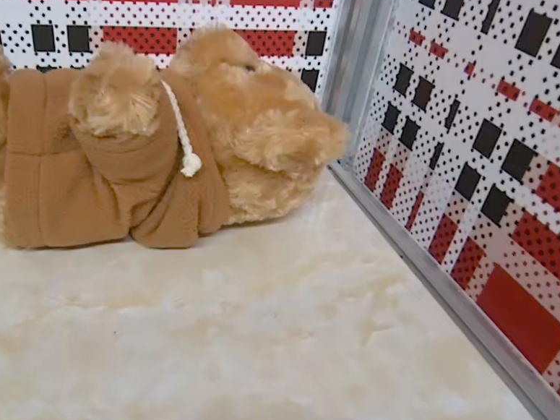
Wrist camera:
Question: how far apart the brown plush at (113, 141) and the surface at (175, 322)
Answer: 11.1 centimeters

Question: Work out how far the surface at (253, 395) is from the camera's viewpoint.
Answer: 25.6 centimeters

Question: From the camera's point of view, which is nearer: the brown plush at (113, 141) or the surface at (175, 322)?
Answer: the brown plush at (113, 141)

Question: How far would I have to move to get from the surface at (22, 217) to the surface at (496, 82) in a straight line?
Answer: 33.4 centimeters

